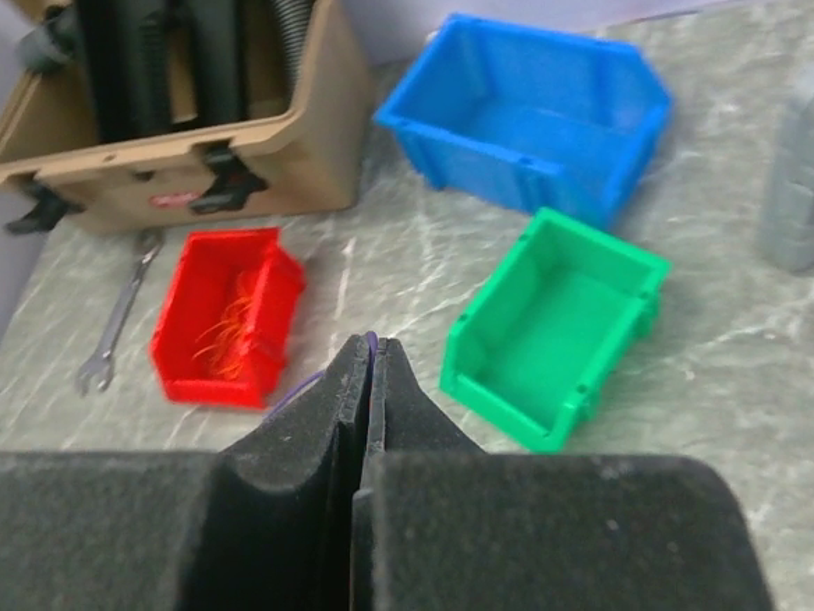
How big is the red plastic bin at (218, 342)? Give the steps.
Physical size ~ 18.4 cm
Opposite edges: (205, 403), (249, 230)
Size in pixels = sqrt((249 - 205)**2 + (403 - 230)**2) = 179 px
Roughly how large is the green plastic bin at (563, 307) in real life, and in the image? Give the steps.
Physical size ~ 18.2 cm
Opposite edges: (489, 420), (613, 237)
Size in pixels = sqrt((613 - 489)**2 + (420 - 237)**2) = 221 px
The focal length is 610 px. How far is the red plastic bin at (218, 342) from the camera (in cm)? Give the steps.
Depth = focal length * physical size / size in pixels = 610 * 18.4 / 179 = 62.7 cm
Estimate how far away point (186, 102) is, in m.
0.71
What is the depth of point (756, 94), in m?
0.60
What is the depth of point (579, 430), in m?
0.51
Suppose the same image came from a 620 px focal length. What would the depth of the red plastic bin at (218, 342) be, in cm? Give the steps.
Depth = focal length * physical size / size in pixels = 620 * 18.4 / 179 = 63.7 cm
